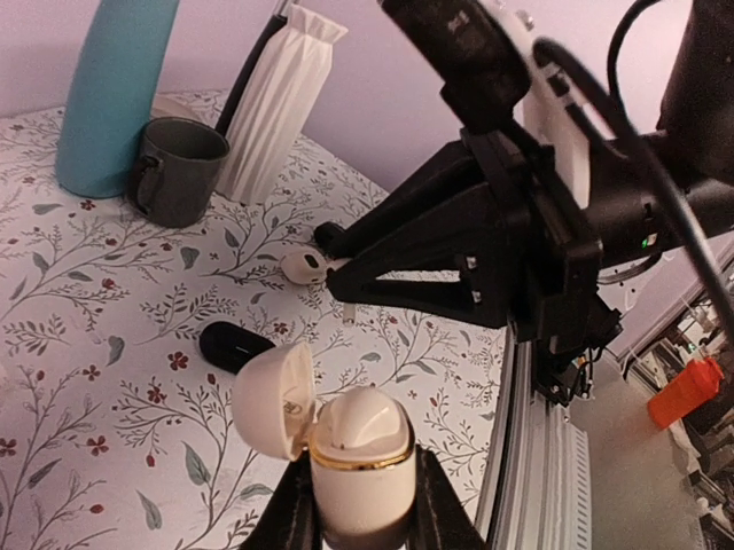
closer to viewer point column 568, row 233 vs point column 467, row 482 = Point column 568, row 233.
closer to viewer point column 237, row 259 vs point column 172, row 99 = Point column 237, row 259.
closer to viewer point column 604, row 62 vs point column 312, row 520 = Point column 312, row 520.
